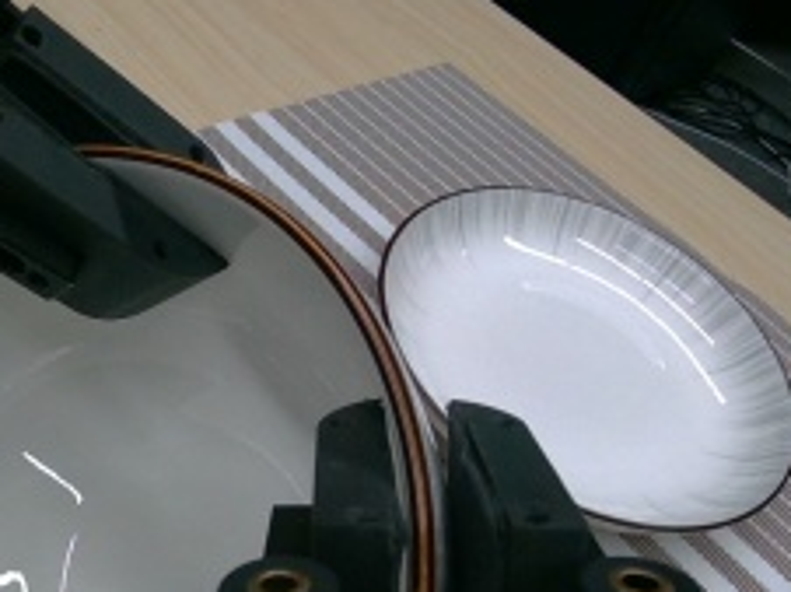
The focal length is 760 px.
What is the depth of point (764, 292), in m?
0.418
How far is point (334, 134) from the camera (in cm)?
40.3
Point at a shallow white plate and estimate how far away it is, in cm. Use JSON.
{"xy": [565, 324], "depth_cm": 34.8}
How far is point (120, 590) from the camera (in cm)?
14.0
